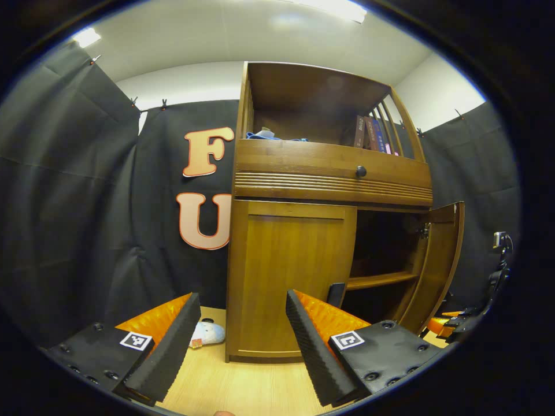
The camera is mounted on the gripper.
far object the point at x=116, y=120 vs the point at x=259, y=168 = point at x=116, y=120
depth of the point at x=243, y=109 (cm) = 41
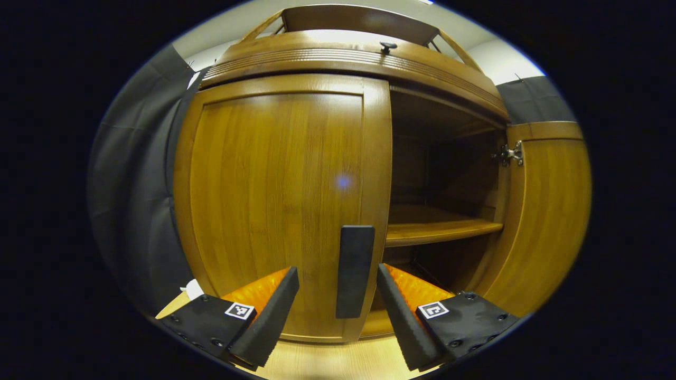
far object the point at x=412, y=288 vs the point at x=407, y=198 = point at x=407, y=198
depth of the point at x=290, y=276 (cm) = 12
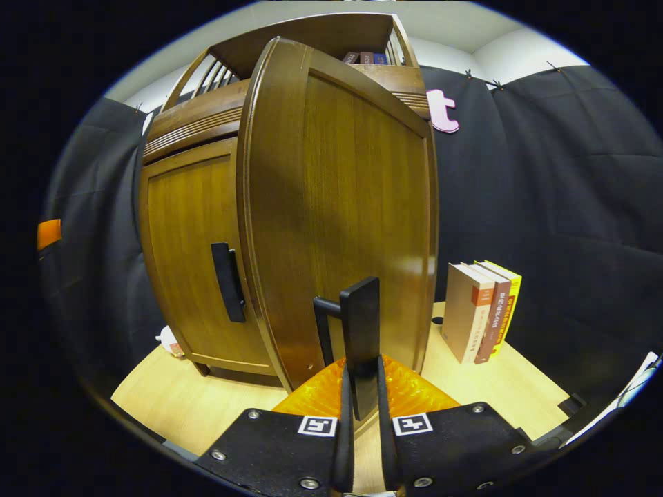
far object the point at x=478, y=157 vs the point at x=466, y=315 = point at x=478, y=157
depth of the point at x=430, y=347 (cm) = 58
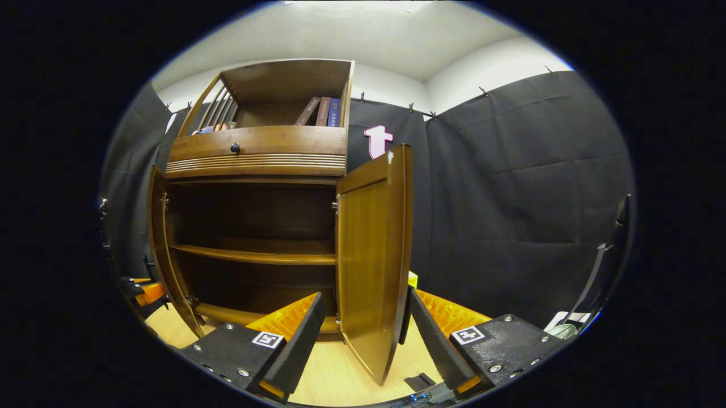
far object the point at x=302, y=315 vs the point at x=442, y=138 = point at x=442, y=138
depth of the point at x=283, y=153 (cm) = 40
